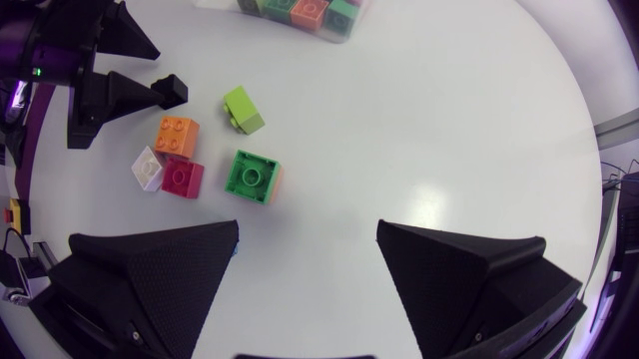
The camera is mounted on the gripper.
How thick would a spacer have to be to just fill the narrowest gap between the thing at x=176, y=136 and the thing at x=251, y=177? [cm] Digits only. 4.4
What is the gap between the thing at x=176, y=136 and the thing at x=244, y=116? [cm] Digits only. 2.7
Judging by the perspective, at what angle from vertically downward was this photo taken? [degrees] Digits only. 5
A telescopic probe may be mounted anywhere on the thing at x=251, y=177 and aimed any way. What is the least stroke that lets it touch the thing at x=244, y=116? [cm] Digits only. 2.1
